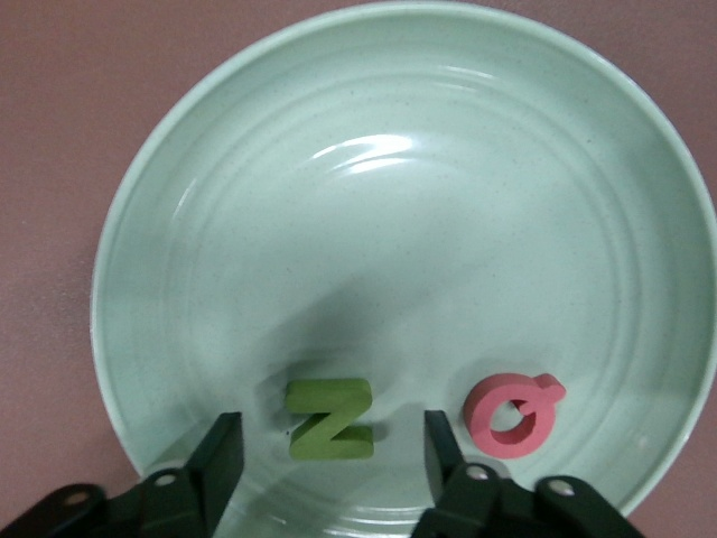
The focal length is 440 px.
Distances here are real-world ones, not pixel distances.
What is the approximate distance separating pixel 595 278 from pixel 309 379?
0.360 feet

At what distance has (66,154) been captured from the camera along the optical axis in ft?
0.473

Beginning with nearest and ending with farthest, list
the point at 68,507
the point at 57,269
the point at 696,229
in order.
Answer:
the point at 68,507, the point at 696,229, the point at 57,269

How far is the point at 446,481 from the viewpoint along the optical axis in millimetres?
116

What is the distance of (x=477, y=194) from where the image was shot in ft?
0.486

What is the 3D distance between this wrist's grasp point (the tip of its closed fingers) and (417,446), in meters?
0.034

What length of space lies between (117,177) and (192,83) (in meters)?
0.041

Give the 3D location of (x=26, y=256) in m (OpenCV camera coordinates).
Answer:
(-0.117, -0.005, 0.151)

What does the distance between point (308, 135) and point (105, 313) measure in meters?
0.084

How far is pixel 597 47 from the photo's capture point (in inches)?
5.61

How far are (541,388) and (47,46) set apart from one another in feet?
0.666

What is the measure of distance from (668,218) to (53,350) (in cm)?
21.7

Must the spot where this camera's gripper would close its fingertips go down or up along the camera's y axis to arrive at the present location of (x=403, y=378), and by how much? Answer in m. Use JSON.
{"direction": "up", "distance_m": 0.020}

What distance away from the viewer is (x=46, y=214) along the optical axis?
0.486 ft

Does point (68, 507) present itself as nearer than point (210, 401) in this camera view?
Yes

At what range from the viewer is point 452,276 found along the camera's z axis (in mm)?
154

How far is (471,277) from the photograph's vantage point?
0.507 ft

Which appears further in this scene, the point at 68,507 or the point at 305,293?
the point at 305,293

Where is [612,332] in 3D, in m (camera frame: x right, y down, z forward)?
(0.092, 0.023, 0.158)

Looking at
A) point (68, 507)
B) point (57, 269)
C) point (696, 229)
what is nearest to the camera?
point (68, 507)

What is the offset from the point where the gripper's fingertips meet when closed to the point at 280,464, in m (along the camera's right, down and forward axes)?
(-0.020, 0.015, 0.002)

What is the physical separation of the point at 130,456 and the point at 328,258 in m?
0.092

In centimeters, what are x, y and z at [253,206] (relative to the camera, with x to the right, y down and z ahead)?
(-3.6, -2.1, 14.5)

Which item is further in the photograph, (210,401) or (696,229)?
(210,401)

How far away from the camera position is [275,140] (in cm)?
13.8

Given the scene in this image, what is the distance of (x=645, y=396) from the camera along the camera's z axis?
15.3 centimetres

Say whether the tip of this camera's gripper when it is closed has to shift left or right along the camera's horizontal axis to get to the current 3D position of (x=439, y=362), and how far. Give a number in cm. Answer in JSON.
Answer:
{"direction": "right", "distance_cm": 4.0}
